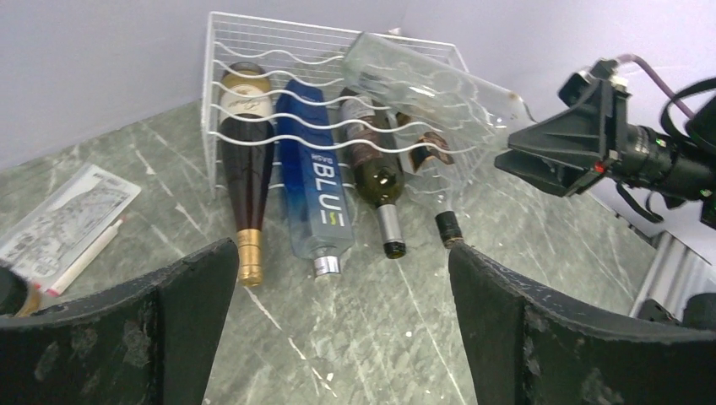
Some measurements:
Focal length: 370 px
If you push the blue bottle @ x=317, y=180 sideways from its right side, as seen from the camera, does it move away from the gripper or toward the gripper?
Away from the gripper
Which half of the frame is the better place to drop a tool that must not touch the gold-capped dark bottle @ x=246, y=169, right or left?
Right
